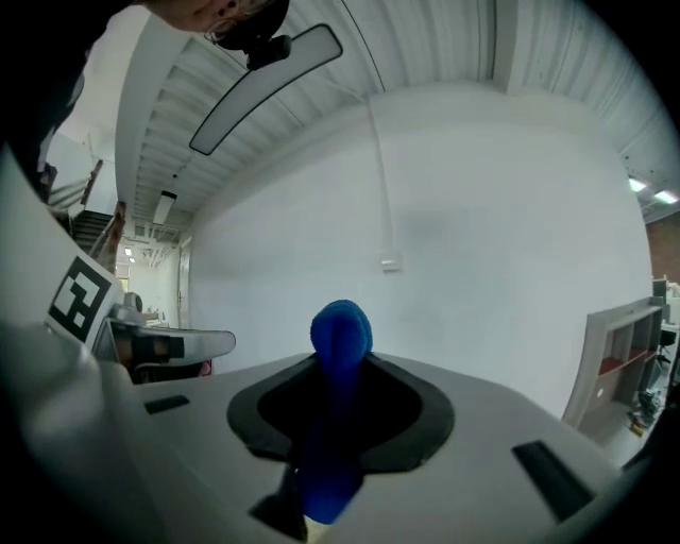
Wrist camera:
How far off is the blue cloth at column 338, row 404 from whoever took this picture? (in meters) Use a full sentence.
The blue cloth at column 338, row 404 has a depth from the camera of 0.089 meters.
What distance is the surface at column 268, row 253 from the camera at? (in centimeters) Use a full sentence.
The surface at column 268, row 253 lies at roughly 107.9 centimeters from the camera.
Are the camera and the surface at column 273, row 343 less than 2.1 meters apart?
yes
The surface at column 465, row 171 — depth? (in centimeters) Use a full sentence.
The surface at column 465, row 171 sits 56.2 centimeters from the camera.
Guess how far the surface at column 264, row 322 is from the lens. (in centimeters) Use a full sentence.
Seen from the camera, the surface at column 264, row 322 lies at a depth of 105.1 centimeters.
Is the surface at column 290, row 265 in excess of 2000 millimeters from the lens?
no
